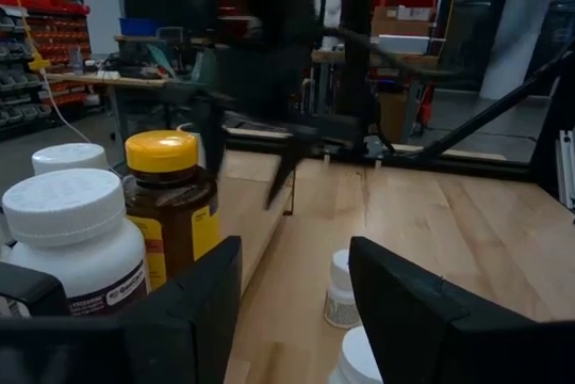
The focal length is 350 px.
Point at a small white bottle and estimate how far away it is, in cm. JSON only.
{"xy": [343, 318], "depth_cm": 31.8}
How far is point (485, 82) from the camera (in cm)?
482.1
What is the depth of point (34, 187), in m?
0.166
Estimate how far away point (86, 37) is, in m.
4.387
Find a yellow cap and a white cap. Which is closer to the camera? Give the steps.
Yellow cap: pixel (160, 149), depth: about 21.3 cm
White cap: pixel (63, 206), depth: about 15.1 cm
Compare the depths: 15.1 < 21.3
Answer: white cap
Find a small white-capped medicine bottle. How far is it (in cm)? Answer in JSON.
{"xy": [80, 244], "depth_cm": 16.2}
